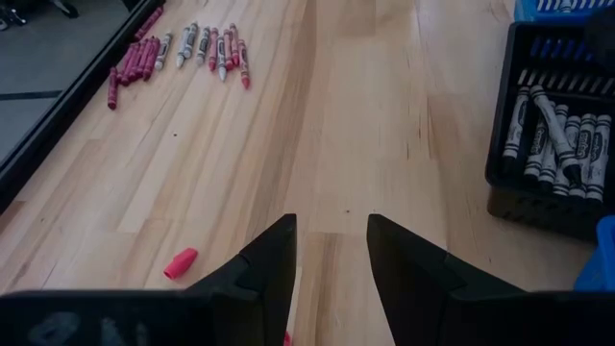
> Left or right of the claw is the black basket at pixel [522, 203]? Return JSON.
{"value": "right"}
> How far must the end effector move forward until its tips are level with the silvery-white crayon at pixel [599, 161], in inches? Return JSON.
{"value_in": 3.8}
